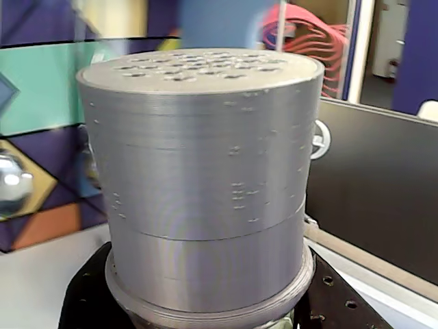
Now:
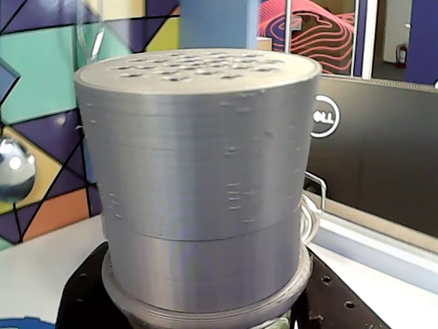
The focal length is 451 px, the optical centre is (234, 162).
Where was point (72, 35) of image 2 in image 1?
[71, 52]
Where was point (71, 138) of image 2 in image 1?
[65, 153]
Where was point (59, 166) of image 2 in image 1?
[53, 180]
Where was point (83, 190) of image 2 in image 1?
[75, 204]
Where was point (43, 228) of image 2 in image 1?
[33, 239]
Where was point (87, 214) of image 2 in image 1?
[78, 227]
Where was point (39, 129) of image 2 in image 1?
[34, 144]
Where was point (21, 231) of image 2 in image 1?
[11, 240]
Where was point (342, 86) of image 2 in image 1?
[331, 109]
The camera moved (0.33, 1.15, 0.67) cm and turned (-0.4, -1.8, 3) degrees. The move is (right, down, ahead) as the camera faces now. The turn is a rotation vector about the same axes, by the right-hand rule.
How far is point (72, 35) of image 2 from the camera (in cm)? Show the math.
Match in image 1: (71, 52)
Lens distortion: too large to triangulate
Estimated depth ≈ 24.7 cm
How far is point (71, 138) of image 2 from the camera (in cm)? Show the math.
Match in image 1: (65, 153)
Lens distortion: too large to triangulate
Estimated depth ≈ 26.2 cm
